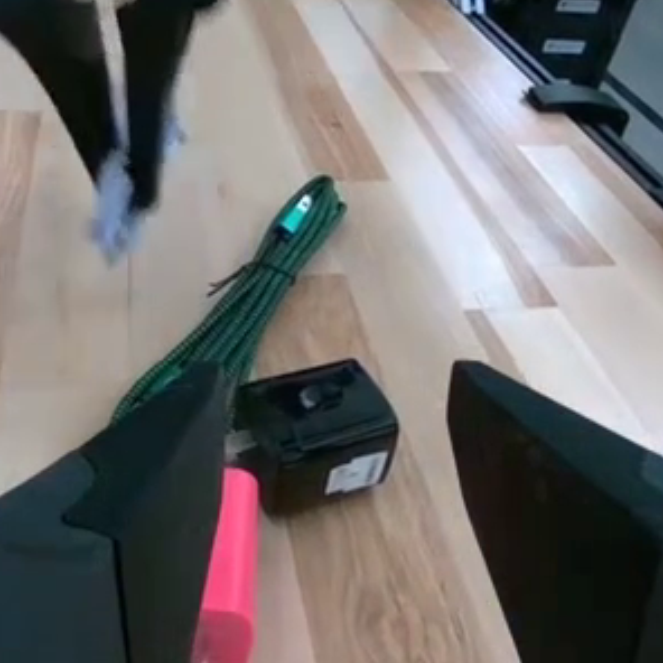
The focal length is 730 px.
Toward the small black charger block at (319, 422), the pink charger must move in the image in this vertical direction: up.
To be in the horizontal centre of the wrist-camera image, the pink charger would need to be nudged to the right.
